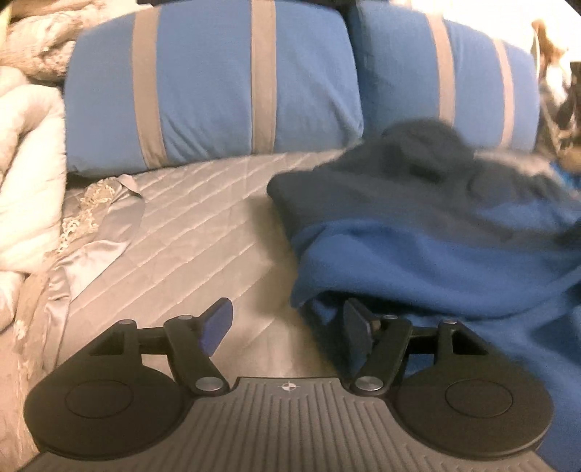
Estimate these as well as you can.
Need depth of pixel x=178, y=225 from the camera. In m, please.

About 0.333 meters

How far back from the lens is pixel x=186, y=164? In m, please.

About 0.442 meters

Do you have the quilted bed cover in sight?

Yes

